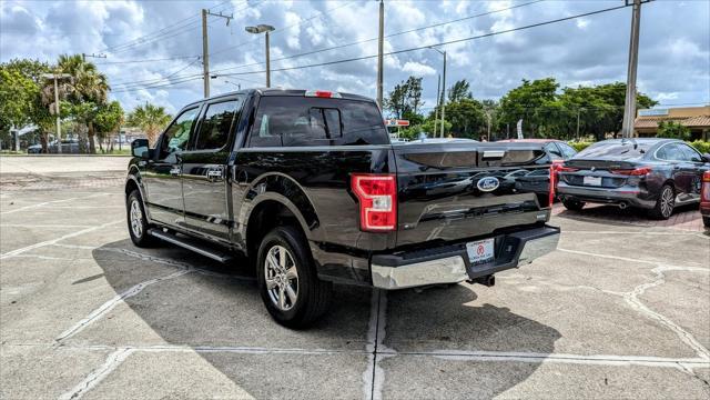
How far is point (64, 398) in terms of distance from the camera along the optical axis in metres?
2.94

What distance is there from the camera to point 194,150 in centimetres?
521

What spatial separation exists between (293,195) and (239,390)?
4.42 feet

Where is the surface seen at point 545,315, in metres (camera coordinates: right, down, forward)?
(1.59, 0.96, 4.27)

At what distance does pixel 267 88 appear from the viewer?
471cm

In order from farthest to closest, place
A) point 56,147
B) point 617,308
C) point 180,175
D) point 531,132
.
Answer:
point 531,132
point 56,147
point 180,175
point 617,308

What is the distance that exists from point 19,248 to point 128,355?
4.49 metres

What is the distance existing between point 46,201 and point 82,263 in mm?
7374

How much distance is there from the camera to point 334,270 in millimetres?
3387

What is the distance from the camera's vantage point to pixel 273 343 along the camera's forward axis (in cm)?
366

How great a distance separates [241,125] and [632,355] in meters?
3.55

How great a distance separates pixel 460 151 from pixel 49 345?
3230 millimetres

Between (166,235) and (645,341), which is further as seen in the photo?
(166,235)

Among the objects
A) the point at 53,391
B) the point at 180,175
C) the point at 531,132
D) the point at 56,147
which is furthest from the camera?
the point at 531,132

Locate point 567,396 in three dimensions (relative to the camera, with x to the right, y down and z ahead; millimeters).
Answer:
(1223, 1127, 2941)

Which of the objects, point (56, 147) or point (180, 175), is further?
point (56, 147)

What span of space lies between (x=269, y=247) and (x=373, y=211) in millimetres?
1244

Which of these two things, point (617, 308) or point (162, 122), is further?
point (162, 122)

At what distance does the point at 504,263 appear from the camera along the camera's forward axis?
3.69 meters

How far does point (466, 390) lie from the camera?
2.99 meters

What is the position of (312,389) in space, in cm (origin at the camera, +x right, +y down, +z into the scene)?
(-25, 111, 300)

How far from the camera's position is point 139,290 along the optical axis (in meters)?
4.96

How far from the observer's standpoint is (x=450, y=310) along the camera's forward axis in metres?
4.38
